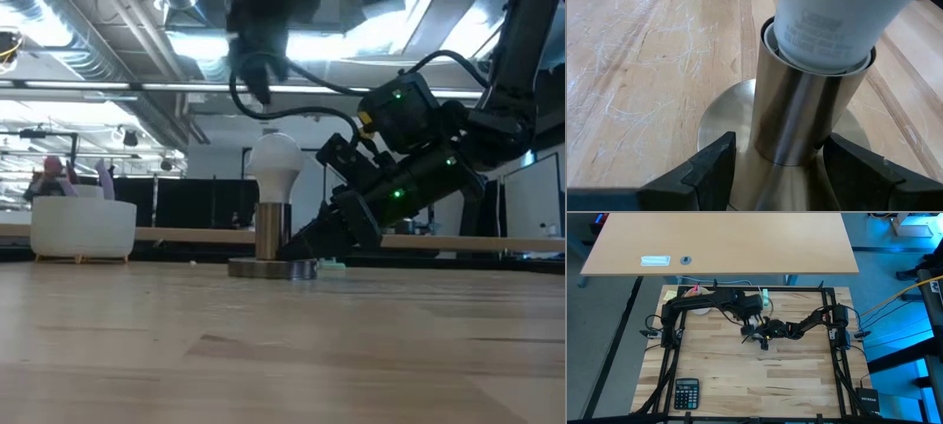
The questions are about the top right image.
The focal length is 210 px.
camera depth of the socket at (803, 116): 7.8 cm.
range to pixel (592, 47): 16.5 cm.
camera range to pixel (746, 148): 11.3 cm.
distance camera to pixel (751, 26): 21.3 cm.
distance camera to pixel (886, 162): 7.0 cm.
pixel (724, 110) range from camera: 13.4 cm.
